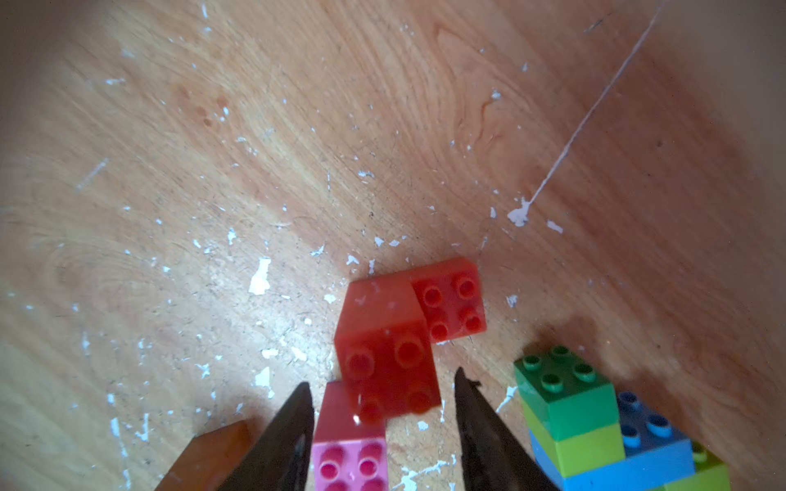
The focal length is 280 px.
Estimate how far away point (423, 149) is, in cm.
13.9
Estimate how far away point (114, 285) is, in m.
0.142
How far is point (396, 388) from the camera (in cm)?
9.1
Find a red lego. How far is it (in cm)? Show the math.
Position in the image: (383, 343)
Edge pixels: (338, 357), (429, 339)
Span in the image = √((429 - 338)² + (357 - 339)²) = 93 px
Actual span ≈ 3.1 cm
Distance from the camera = focal length · actual span / span in the image = 280 · 3.1 / 93 = 9.3 cm
